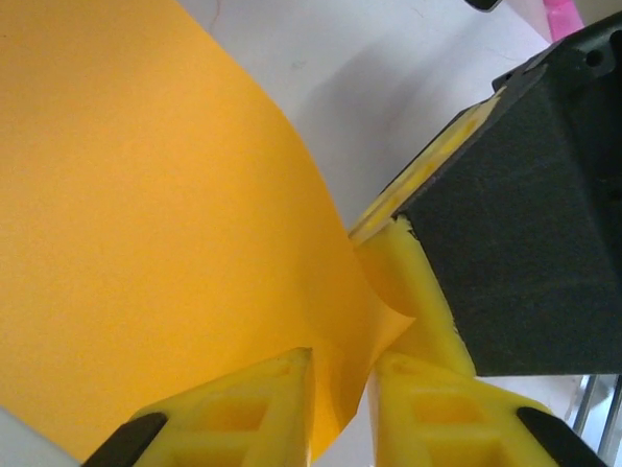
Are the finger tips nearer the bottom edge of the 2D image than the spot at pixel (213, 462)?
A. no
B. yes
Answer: A
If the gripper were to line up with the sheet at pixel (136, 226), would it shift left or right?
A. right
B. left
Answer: B
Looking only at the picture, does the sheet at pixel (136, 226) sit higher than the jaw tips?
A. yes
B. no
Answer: A
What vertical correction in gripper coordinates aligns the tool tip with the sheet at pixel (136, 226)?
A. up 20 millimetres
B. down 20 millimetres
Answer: A
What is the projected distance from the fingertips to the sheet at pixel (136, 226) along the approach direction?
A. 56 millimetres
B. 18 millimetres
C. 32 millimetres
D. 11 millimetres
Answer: C
